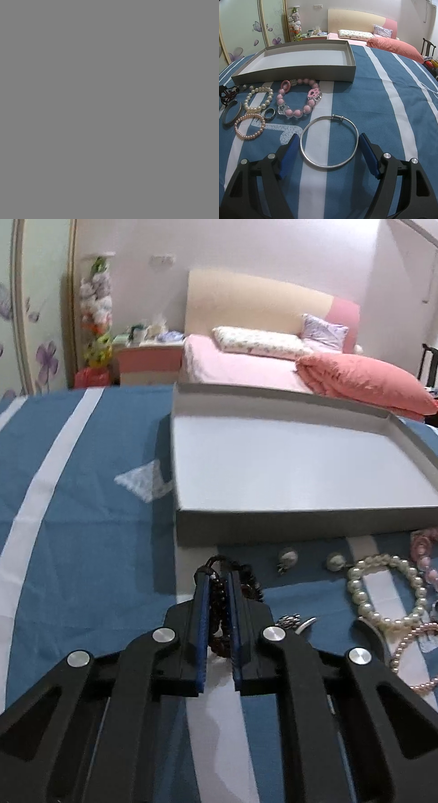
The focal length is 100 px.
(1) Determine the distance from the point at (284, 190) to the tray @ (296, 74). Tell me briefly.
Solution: They're about 18.3 centimetres apart.
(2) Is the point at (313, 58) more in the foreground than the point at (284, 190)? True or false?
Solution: False
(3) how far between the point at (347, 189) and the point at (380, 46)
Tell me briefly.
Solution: About 118.0 centimetres apart.
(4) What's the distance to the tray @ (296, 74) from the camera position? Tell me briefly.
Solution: The camera is 17.8 centimetres from the tray @ (296, 74).
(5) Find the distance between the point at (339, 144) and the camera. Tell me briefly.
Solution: The depth is 11.6 centimetres.
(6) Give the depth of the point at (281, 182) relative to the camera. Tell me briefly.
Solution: Roughly 8.6 centimetres.
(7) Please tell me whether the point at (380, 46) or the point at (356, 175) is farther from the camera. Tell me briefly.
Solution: The point at (380, 46) is farther.
